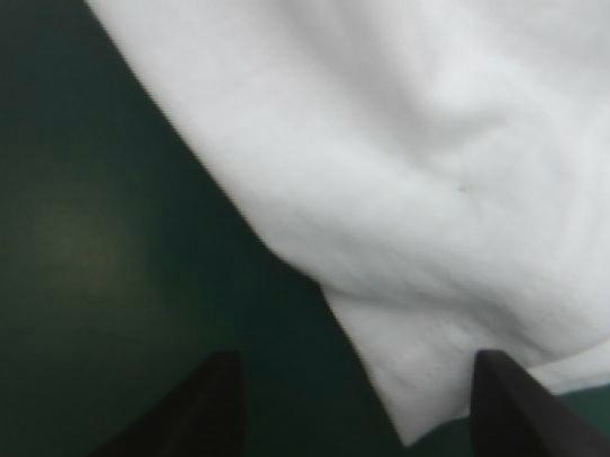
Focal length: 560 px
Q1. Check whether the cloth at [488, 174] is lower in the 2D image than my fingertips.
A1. No.

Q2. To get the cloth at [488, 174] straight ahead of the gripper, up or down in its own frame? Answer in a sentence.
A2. The gripper should go up.

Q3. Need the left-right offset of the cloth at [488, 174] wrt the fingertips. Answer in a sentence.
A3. That's 0.028 m to the right.

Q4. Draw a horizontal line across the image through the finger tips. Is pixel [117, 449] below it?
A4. Yes.

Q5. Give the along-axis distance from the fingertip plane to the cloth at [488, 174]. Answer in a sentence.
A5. It's 0.020 m.

